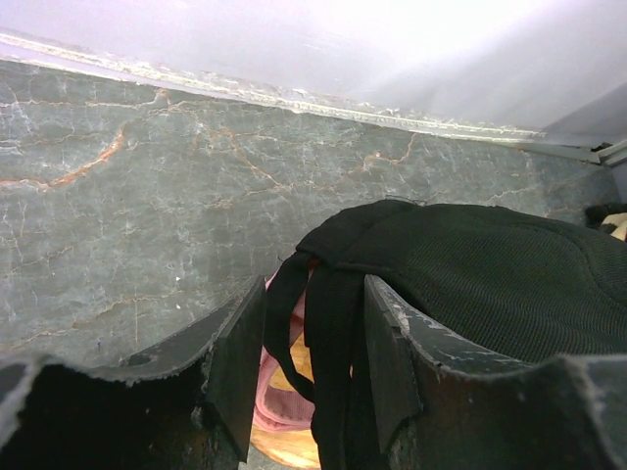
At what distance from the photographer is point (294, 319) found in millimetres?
160

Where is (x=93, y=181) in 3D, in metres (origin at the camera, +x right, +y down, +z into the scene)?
(-0.195, -0.046, 0.327)

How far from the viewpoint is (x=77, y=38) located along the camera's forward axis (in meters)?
0.332

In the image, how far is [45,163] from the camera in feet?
1.039

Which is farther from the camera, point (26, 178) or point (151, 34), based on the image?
point (151, 34)

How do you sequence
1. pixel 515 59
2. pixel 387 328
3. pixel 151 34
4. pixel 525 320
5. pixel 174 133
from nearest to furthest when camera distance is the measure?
pixel 387 328
pixel 525 320
pixel 151 34
pixel 174 133
pixel 515 59

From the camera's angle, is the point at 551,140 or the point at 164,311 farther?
the point at 551,140

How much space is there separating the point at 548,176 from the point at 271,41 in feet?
1.536

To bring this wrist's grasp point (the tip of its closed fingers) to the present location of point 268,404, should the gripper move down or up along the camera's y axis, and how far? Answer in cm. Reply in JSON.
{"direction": "down", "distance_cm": 5.8}

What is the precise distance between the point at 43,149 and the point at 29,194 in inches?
1.64

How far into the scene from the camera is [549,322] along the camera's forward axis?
0.467 ft

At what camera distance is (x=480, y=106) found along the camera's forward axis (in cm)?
48.2

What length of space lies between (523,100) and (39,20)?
51.8 centimetres

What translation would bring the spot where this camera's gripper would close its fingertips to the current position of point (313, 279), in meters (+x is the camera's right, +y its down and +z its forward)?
(0.000, -0.001, 0.009)

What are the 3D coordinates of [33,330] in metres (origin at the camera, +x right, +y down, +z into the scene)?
(-0.212, 0.071, 0.280)

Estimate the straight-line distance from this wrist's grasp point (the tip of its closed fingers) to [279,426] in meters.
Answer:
0.078

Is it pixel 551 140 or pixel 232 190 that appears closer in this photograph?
pixel 232 190

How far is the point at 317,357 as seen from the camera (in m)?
0.148

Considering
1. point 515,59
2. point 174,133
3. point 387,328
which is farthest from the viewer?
point 515,59

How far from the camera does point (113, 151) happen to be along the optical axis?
0.341 metres

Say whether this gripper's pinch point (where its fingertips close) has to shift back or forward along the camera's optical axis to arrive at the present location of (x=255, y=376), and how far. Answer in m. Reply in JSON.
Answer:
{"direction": "back", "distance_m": 0.029}

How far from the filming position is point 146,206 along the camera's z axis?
1.110 ft

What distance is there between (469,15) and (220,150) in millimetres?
262

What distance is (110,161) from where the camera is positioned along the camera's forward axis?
338 millimetres

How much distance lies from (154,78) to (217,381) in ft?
1.226

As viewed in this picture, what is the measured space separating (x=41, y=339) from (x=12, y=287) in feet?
0.148

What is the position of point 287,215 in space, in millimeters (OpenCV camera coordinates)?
(-33, -19, 390)
